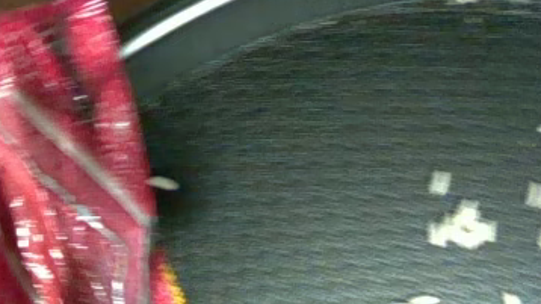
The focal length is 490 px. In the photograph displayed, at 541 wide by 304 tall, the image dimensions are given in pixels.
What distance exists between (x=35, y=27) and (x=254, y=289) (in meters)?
0.09

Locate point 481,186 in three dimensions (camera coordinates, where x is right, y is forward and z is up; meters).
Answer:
(0.059, 0.149, -0.010)

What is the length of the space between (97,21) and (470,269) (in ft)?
0.40

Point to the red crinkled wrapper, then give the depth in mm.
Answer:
(61,204), 94 mm

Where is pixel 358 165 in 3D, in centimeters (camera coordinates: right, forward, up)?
(2.4, 13.9, -0.4)

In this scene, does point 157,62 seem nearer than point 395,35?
Yes

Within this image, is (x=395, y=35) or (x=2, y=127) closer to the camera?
(x=2, y=127)

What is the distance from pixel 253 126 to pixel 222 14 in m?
0.03

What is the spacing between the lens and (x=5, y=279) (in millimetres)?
98

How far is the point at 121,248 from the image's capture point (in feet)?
0.33

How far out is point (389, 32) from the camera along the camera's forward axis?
5.49 inches

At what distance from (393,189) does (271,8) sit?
0.197ft

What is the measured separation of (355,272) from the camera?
0.14m

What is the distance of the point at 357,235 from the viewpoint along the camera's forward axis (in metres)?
0.14

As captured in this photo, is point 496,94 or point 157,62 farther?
point 496,94

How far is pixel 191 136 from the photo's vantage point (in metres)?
0.13

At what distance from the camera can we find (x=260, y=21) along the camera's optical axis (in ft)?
0.41

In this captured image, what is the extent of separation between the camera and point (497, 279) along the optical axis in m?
0.15
